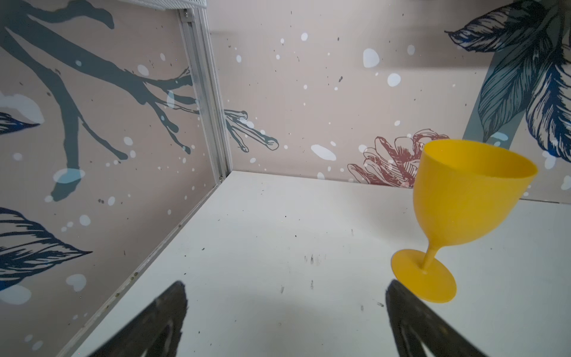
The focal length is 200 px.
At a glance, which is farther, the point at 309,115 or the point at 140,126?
the point at 309,115

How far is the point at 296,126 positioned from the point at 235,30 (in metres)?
0.225

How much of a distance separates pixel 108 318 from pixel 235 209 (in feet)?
0.709

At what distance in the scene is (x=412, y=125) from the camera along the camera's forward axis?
0.423 metres

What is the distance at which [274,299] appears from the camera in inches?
9.92

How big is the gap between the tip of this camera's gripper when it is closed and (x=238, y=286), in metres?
0.204

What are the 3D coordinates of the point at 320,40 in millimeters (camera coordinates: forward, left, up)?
(393, -71, 245)

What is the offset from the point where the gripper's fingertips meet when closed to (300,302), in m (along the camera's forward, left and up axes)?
(0.154, -0.020, -0.098)

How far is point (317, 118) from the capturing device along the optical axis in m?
0.461

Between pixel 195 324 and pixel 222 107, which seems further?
pixel 222 107

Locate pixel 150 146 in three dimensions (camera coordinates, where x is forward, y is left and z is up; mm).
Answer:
(356, 239, 45)

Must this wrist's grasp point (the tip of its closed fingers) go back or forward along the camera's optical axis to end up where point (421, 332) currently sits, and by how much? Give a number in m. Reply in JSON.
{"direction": "back", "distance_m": 0.023}

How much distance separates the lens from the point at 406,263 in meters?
0.283

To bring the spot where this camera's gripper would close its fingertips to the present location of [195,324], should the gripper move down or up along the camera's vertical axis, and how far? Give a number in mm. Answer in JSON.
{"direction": "down", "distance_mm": 112}

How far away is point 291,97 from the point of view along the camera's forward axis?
0.452 metres

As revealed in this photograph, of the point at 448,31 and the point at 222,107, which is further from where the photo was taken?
the point at 222,107

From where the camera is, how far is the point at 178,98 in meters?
0.411

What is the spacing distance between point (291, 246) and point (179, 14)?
1.492 feet

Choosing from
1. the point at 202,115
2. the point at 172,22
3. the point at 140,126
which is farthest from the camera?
the point at 202,115

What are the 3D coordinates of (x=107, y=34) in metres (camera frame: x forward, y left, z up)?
(0.277, 0.245, 0.180)

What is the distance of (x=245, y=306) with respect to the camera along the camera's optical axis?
0.246m

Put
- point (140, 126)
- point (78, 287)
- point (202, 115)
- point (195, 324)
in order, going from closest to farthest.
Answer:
point (195, 324) < point (78, 287) < point (140, 126) < point (202, 115)

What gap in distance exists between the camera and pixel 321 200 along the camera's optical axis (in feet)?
1.359

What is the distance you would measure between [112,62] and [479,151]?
1.573 ft

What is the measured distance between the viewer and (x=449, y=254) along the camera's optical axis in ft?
0.974

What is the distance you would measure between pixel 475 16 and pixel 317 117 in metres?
0.299

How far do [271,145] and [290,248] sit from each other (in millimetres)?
270
